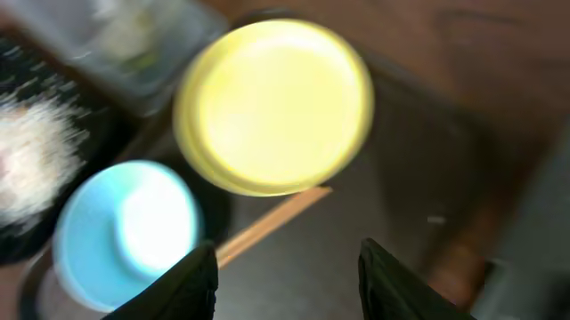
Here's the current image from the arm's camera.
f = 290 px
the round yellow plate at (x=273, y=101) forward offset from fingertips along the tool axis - 23cm
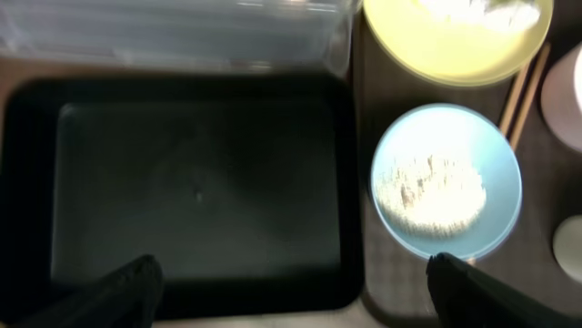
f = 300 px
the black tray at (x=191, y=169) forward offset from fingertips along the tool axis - 16cm
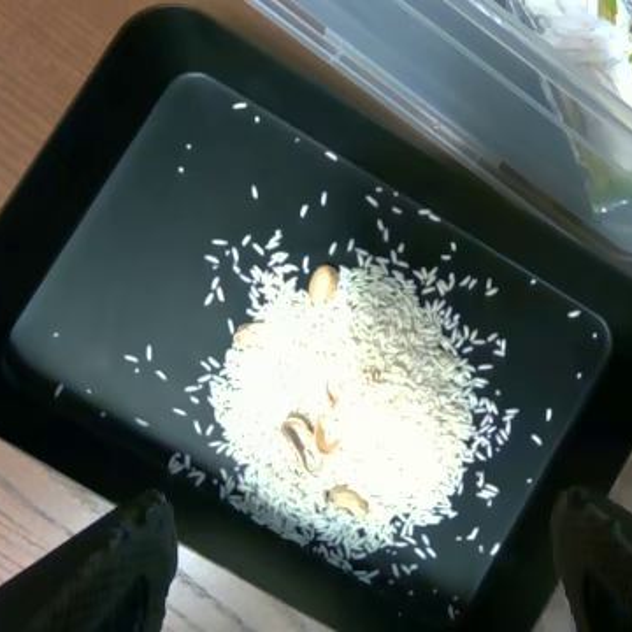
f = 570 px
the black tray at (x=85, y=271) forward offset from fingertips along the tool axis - 17cm
